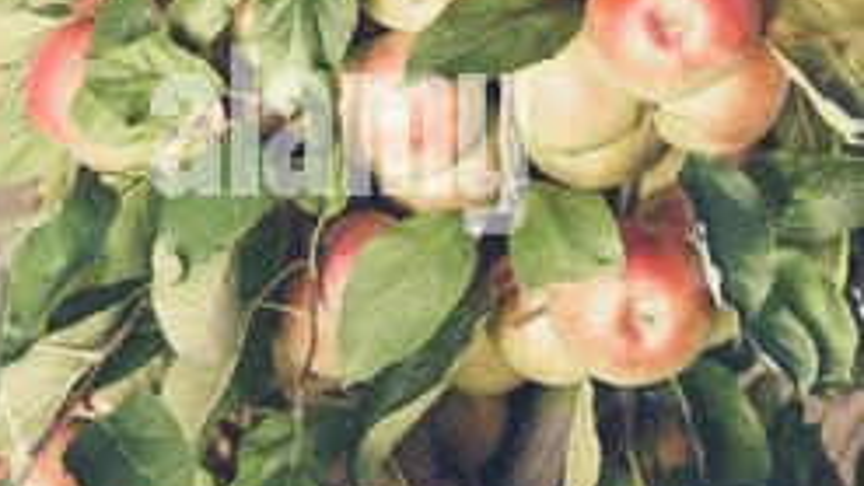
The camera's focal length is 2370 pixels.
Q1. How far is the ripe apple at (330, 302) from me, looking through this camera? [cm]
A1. 94.6 centimetres

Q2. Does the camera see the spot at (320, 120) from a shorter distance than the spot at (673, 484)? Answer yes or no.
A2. yes

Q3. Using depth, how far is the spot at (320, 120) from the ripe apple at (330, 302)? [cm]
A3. 10.0 centimetres

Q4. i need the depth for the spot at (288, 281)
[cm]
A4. 96.4 centimetres

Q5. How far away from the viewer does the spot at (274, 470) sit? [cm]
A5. 92.3 centimetres

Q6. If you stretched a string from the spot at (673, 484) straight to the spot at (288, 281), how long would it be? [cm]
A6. 19.3 centimetres

